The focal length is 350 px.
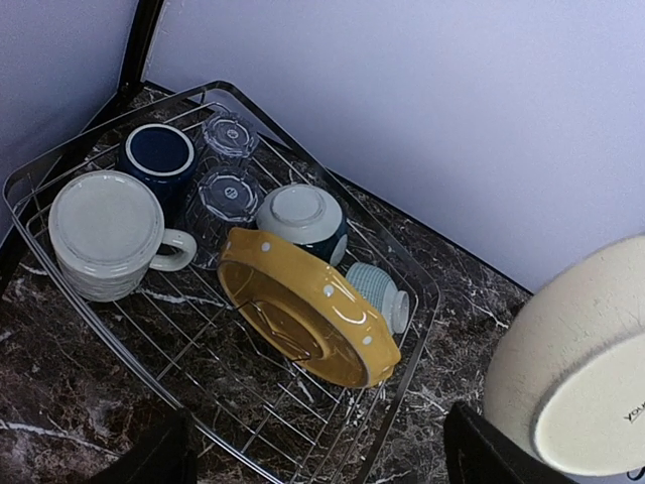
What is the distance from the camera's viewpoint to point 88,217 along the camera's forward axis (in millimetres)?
236

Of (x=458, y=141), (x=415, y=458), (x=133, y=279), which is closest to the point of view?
(x=133, y=279)

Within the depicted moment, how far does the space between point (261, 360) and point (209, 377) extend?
0.066 m

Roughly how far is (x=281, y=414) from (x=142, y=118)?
0.444m

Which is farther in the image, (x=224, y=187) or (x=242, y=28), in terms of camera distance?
(x=242, y=28)

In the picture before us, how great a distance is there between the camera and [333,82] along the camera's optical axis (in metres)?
0.495

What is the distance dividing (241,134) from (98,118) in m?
0.277

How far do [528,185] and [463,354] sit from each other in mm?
359

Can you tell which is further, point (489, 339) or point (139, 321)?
point (489, 339)

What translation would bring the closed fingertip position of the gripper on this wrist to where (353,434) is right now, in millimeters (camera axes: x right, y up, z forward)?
(47, -185, 295)

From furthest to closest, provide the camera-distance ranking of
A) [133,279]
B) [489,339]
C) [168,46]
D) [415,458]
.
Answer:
[489,339]
[168,46]
[415,458]
[133,279]

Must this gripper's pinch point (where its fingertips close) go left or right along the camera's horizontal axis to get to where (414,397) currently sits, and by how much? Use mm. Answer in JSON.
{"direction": "right", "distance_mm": 147}

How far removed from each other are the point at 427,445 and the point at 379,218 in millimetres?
394

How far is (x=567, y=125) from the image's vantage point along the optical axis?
1.565 feet

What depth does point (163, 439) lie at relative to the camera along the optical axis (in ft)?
0.233

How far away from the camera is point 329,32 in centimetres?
43.0

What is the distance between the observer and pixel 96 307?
304mm

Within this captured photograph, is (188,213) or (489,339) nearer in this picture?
(188,213)

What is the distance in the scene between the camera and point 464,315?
24.63 inches

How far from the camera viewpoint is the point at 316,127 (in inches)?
22.17

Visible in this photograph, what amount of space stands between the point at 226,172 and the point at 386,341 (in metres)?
0.220

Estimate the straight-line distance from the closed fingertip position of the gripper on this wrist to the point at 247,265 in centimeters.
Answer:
17.4

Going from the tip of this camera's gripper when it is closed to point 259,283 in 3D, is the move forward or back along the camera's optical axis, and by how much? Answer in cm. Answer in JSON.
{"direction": "forward", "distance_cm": 18.1}

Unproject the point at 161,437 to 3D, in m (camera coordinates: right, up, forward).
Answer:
(-0.038, -0.048, 0.071)

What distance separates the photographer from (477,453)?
0.233 feet

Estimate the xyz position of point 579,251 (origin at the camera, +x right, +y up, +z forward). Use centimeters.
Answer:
(71.4, -2.2, 73.9)

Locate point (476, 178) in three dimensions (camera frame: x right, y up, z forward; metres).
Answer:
(0.312, 0.124, 0.609)
